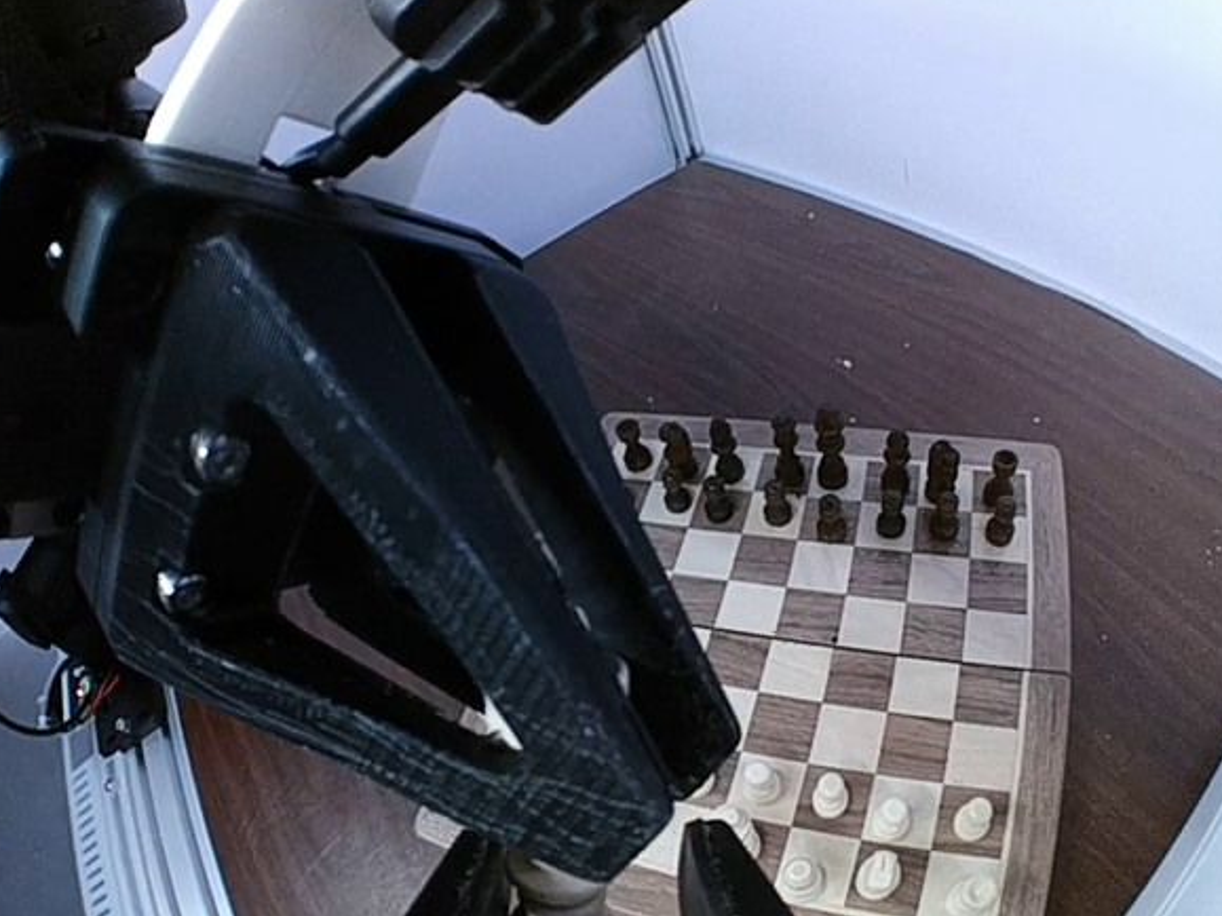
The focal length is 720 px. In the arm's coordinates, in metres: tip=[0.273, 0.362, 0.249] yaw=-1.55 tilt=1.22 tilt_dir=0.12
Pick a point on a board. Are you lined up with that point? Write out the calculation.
Board: pixel (900, 668)
Spot straight below the gripper: (595, 856)
Error right in the image: about 0.087 m
Error up in the image: about 0.122 m
Image right, in the arm's axes = (cos(yaw), sin(yaw)) = (cos(-1.55), sin(-1.55)) = (0.021, -1.000)
Image up, in the arm's axes = (-sin(yaw), cos(yaw)) = (1.000, 0.021)
Move = error right * image right + error up * image up = 0.087 * (0.021, -1.000) + 0.122 * (1.000, 0.021) = (0.124, -0.084) m
New position = tip + move = (0.273, 0.362) + (0.124, -0.084) = (0.397, 0.278) m
Length of the move = sqrt(0.124^2 + (-0.084)^2) = 0.150 m
Lined up (within 0.02 m)? 0.150 >= 0.02, so no
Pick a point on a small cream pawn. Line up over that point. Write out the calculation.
Small cream pawn: pixel (830, 796)
Spot straight below the gripper: (595, 856)
Error right in the image: about 0.042 m
Error up in the image: about 0.065 m
Image right, in the arm's axes = (cos(yaw), sin(yaw)) = (cos(-1.55), sin(-1.55)) = (0.021, -1.000)
Image up, in the arm's axes = (-sin(yaw), cos(yaw)) = (1.000, 0.021)
Move = error right * image right + error up * image up = 0.042 * (0.021, -1.000) + 0.065 * (1.000, 0.021) = (0.066, -0.041) m
New position = tip + move = (0.273, 0.362) + (0.066, -0.041) = (0.339, 0.321) m
Length of the move = sqrt(0.066^2 + (-0.041)^2) = 0.078 m
Already lined up (within 0.02 m)? 0.078 >= 0.02, so no
